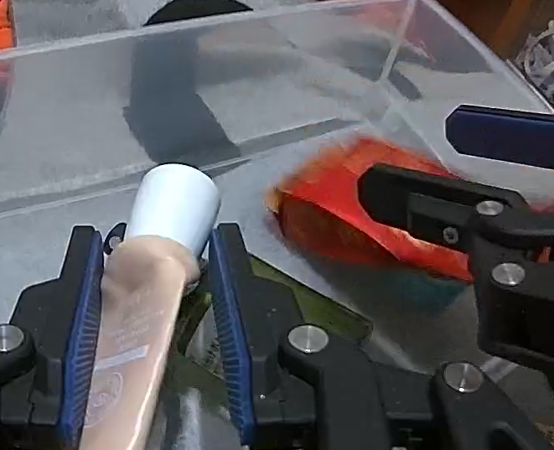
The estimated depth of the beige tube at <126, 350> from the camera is 94 mm.
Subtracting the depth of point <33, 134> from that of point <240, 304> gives -89 mm.
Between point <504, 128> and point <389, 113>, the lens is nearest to point <504, 128>.
